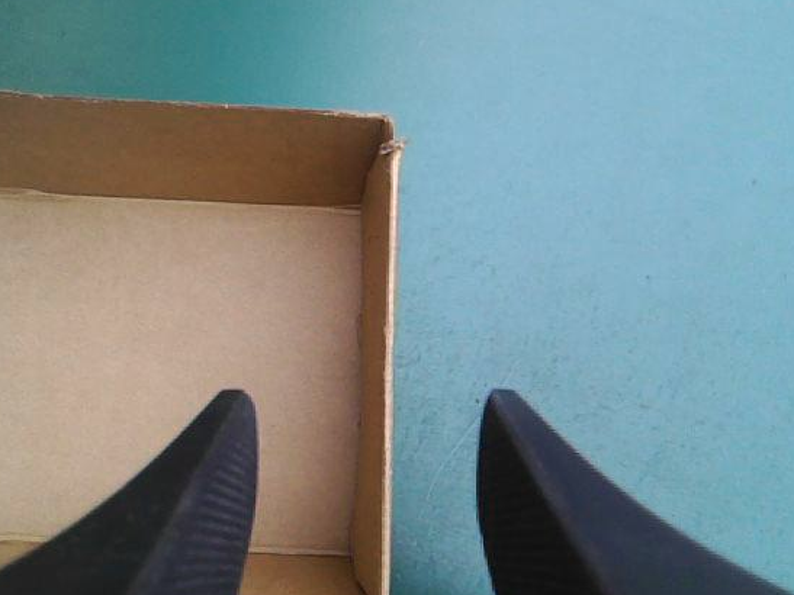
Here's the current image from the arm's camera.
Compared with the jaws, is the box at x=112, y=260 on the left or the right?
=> Left.
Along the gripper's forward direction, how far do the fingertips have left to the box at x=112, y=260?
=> Around 25.2 centimetres.
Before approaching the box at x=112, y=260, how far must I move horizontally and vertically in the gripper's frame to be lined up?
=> Left by 13.2 centimetres, down by 6.6 centimetres.
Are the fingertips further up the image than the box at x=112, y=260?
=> No.
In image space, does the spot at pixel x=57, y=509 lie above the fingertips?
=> No.
